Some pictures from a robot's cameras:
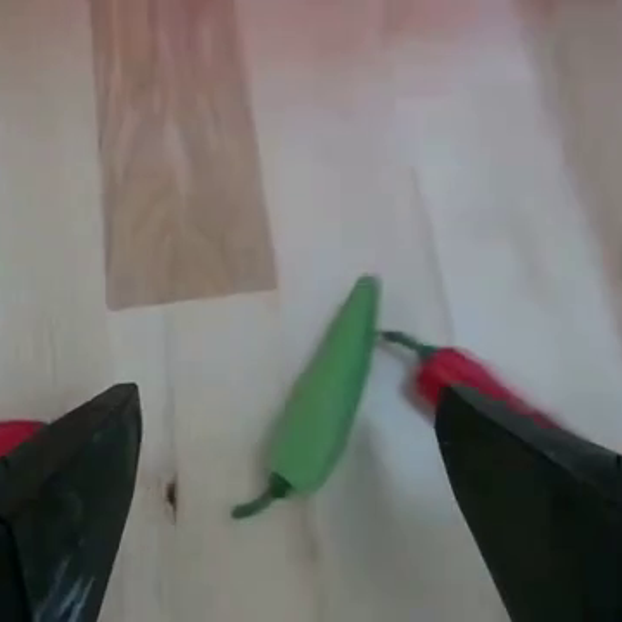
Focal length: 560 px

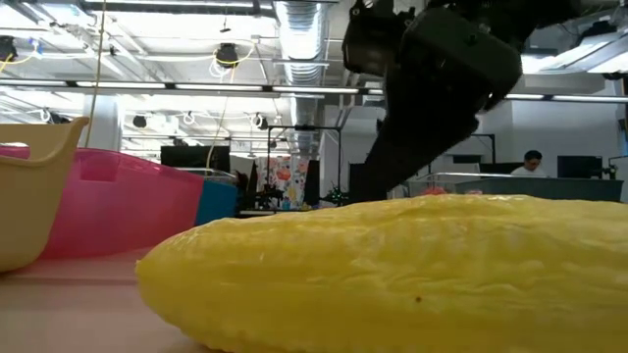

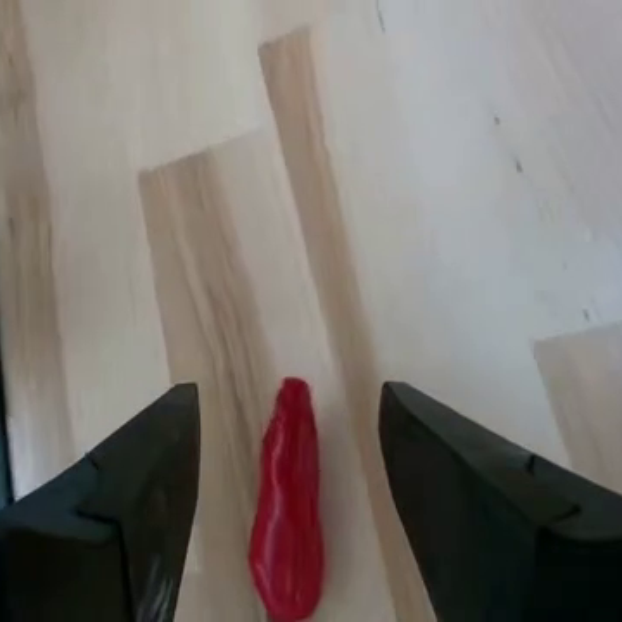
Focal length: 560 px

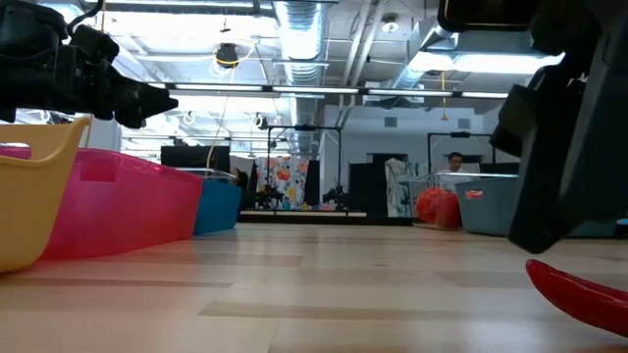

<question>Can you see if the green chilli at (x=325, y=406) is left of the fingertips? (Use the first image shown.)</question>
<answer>no</answer>
